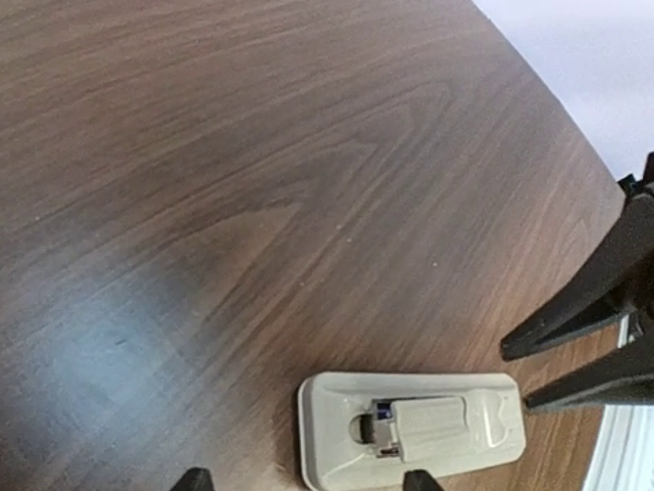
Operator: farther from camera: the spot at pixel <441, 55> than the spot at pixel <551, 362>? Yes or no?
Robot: yes
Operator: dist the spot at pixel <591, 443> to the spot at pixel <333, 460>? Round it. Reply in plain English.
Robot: About 24 cm.
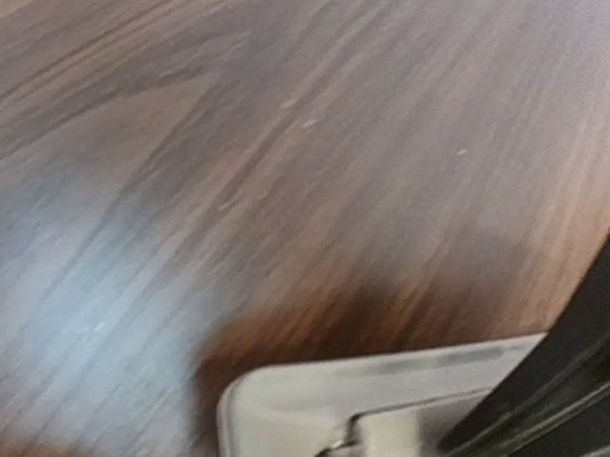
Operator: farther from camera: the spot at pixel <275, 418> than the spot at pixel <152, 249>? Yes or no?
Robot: no
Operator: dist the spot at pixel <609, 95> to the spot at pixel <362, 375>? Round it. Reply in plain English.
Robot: About 24 cm.
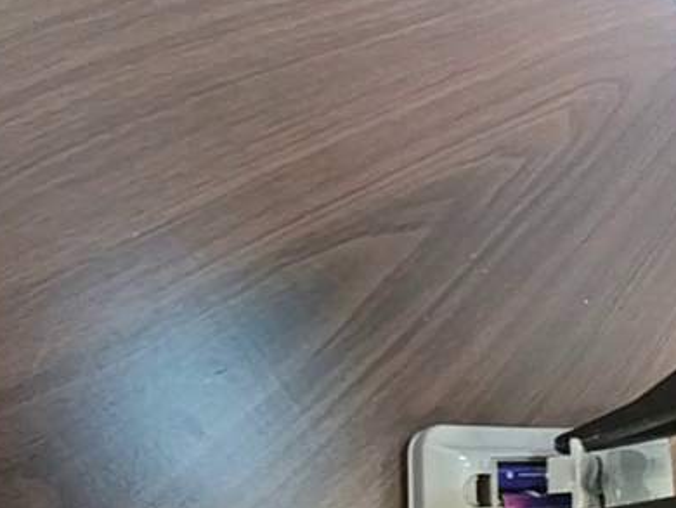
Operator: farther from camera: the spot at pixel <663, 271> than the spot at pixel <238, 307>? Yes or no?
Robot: yes
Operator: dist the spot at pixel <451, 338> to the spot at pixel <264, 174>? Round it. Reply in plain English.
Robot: About 10 cm.
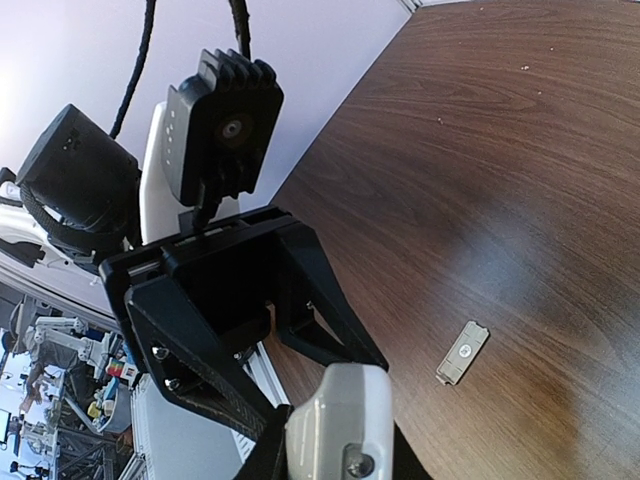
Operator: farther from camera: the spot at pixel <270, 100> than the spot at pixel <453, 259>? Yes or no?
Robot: no
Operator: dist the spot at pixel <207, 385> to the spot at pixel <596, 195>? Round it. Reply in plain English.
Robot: About 33 cm.
